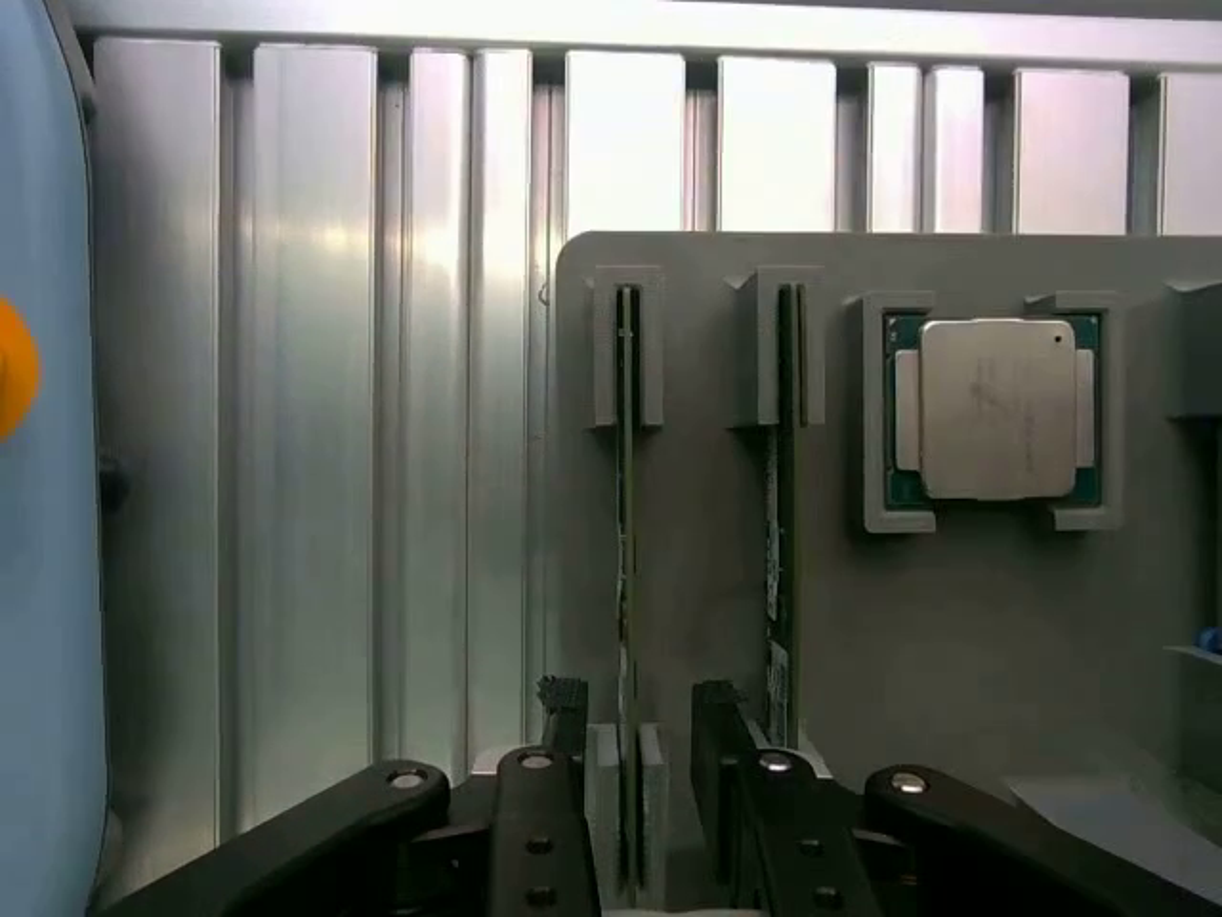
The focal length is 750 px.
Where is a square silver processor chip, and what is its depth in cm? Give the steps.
Position in the image: (999, 430)
Edge pixels: (997, 319), (997, 499)
Span in pixels = 499 - 319 = 180 px
Actual span ≈ 4.3 cm
Depth = focal length * actual span / span in pixels = 750 * 4.3 / 180 = 17.9 cm
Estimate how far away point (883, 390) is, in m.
0.179
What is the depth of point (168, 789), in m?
0.192
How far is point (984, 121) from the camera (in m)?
0.204
